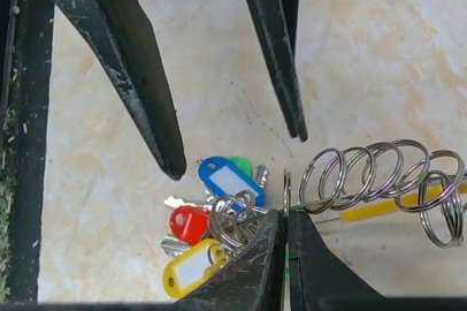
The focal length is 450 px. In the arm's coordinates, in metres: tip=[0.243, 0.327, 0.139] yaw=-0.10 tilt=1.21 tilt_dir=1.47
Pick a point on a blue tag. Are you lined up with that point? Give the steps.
Blue tag: at (224, 179)
Going straight down, the gripper lands at: (294, 262)
Offset right in the image ≈ -0.043 m
Offset up in the image ≈ 0.049 m
Image right, in the arm's axes = (cos(yaw), sin(yaw)) = (cos(-0.10), sin(-0.10)) = (0.995, -0.100)
Image up, in the arm's axes = (-sin(yaw), cos(yaw)) = (0.100, 0.995)
Move = offset right × image right + offset up × image up = -0.043 × (0.995, -0.100) + 0.049 × (0.100, 0.995) = (-0.038, 0.053) m
Goal = tip + move = (0.243, 0.327) + (-0.038, 0.053) = (0.205, 0.380) m
Distance to move = √((-0.038)² + 0.053²) = 0.065 m
Lined up (within 0.02 m)? 0.065 ≥ 0.02, so no
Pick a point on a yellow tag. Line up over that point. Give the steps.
Yellow tag: at (185, 273)
Going straight down, the gripper lands at: (294, 262)
Offset right in the image ≈ -0.061 m
Offset up in the image ≈ -0.008 m
Image right, in the arm's axes = (cos(yaw), sin(yaw)) = (cos(-0.10), sin(-0.10)) = (0.995, -0.100)
Image up, in the arm's axes = (-sin(yaw), cos(yaw)) = (0.100, 0.995)
Move = offset right × image right + offset up × image up = -0.061 × (0.995, -0.100) + (-0.008) × (0.100, 0.995) = (-0.061, -0.002) m
Goal = tip + move = (0.243, 0.327) + (-0.061, -0.002) = (0.182, 0.325) m
Distance to move = √((-0.061)² + (-0.002)²) = 0.061 m
Already lined up (within 0.02 m)? 0.061 ≥ 0.02, so no
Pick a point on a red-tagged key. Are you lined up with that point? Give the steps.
Red-tagged key: at (189, 221)
Going straight down, the gripper lands at: (294, 262)
Offset right in the image ≈ -0.063 m
Offset up in the image ≈ 0.022 m
Image right, in the arm's axes = (cos(yaw), sin(yaw)) = (cos(-0.10), sin(-0.10)) = (0.995, -0.100)
Image up, in the arm's axes = (-sin(yaw), cos(yaw)) = (0.100, 0.995)
Move = offset right × image right + offset up × image up = -0.063 × (0.995, -0.100) + 0.022 × (0.100, 0.995) = (-0.060, 0.028) m
Goal = tip + move = (0.243, 0.327) + (-0.060, 0.028) = (0.183, 0.355) m
Distance to move = √((-0.060)² + 0.028²) = 0.066 m
Lined up (within 0.02 m)? 0.066 ≥ 0.02, so no
